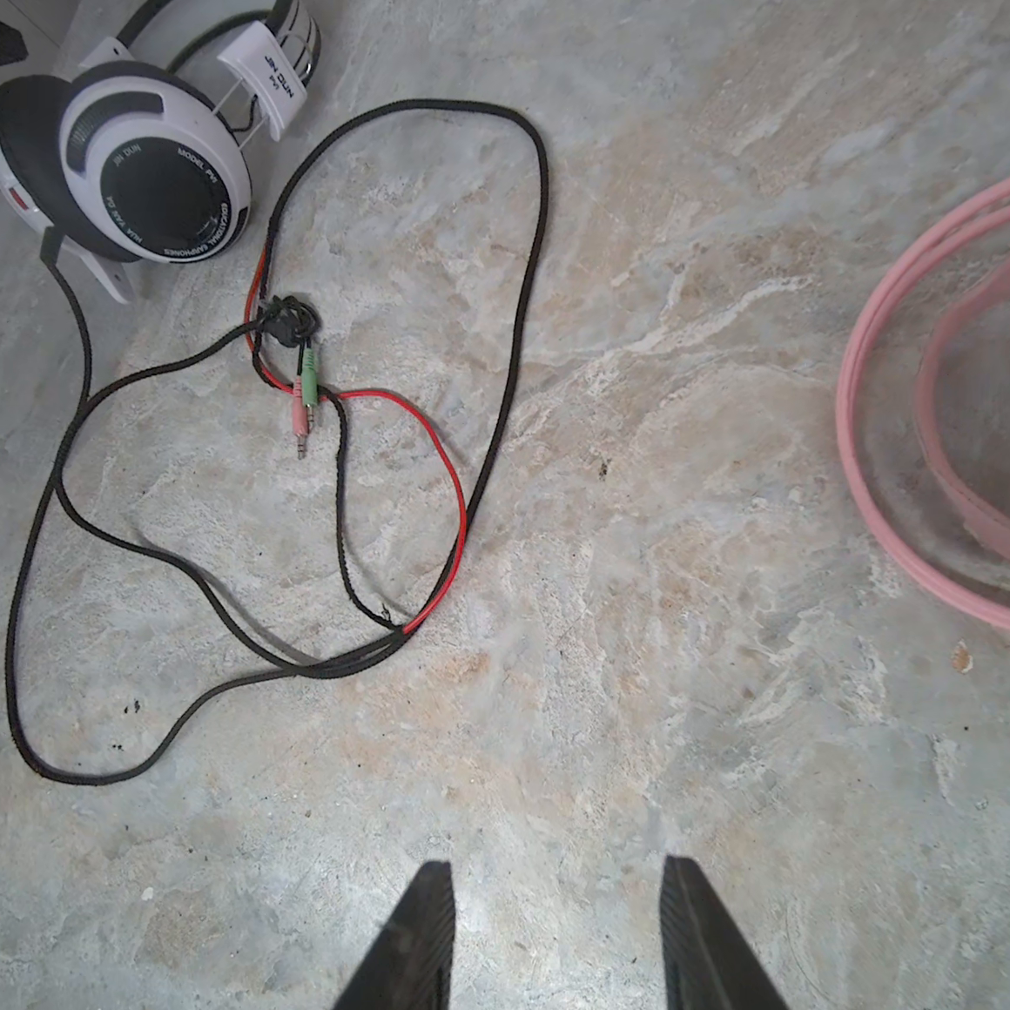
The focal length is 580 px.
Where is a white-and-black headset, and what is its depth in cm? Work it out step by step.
Pixel: (117, 162)
Opposite edges: (24, 219), (318, 46)
Size in the image = √((318 - 24)² + (219 - 46)²) = 341 px
Real size ≈ 21.0 cm
Depth = focal length · real size / size in the image = 580 · 21.0 / 341 = 35.7 cm
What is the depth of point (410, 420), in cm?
34.4
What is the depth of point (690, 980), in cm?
7.3
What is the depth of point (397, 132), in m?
0.384
